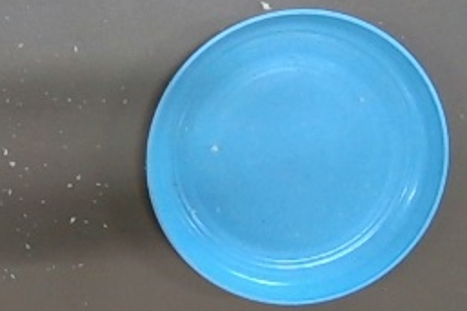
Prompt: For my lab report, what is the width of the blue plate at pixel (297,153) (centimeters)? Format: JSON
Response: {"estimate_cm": 19.9}

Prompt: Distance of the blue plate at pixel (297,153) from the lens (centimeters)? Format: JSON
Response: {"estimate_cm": 47.6}

